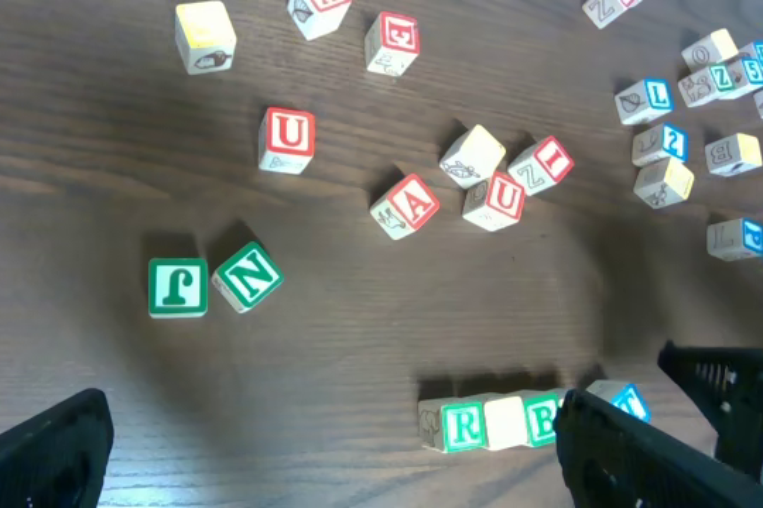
In the direction the gripper is pointing, how far off is the green block seen at x=177, y=275?
[A] 21.0 cm
[B] 10.3 cm
[C] 14.7 cm
[D] 30.0 cm
=> [C]
Do we move right or left to line up with the red-lettered cube seen at x=287, y=133?
[A] right
[B] left
=> [B]
To grab the yellow block seen at x=199, y=28, do I steer left or right?
[A] right
[B] left
=> [B]
If I wanted my jaws lined up with the green block seen at x=177, y=275, how far would I slide sideways?
[A] 8.2 cm left
[B] 8.2 cm right
=> [A]
How far above or below the gripper's pointing line is the red-lettered cube seen at x=287, y=133 in the wrist camera image? [centimetres]
=> 1.4 cm up.
